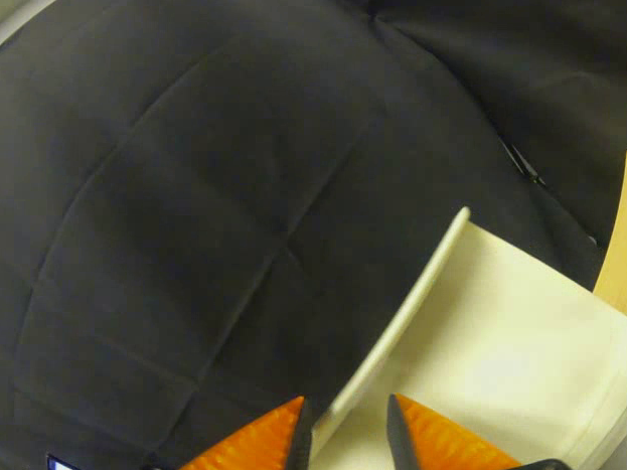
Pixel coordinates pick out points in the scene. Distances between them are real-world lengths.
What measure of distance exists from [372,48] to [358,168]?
0.32 meters

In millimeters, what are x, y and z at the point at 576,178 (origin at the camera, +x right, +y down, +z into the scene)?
(619, -179, 599)

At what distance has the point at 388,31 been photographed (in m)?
0.58

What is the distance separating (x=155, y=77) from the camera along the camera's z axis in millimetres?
496

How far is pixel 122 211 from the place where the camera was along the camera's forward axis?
1.585 feet

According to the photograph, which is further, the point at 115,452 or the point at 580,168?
the point at 580,168

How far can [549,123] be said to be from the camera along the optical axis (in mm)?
543

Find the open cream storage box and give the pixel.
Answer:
(497, 346)

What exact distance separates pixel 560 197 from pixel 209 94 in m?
0.86

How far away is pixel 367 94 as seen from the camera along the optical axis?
58.7cm

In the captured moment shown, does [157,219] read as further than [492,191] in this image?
No

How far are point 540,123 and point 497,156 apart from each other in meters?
0.14

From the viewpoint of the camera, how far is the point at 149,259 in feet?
1.62

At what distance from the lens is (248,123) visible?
54.2 cm

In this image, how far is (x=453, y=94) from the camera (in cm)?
62.7

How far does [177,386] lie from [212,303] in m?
0.19

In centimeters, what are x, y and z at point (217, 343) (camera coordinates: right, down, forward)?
(-16.8, 20.9, 52.2)

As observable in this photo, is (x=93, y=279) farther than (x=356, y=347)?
No
